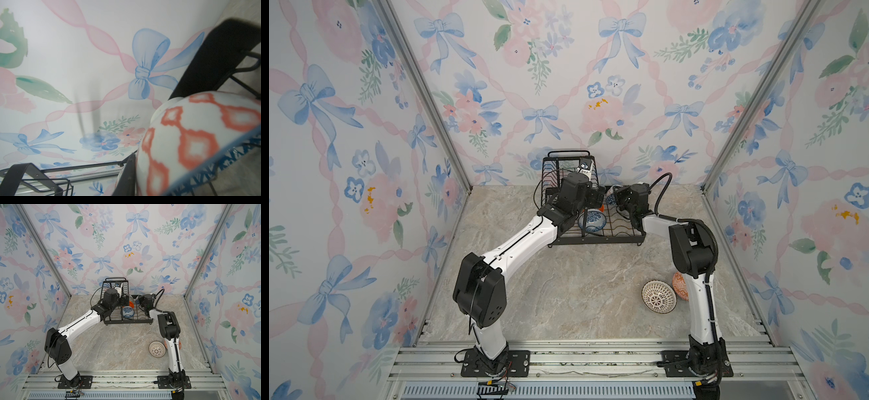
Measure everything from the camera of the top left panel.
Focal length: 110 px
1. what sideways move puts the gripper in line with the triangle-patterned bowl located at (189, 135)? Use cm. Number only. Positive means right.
2.4
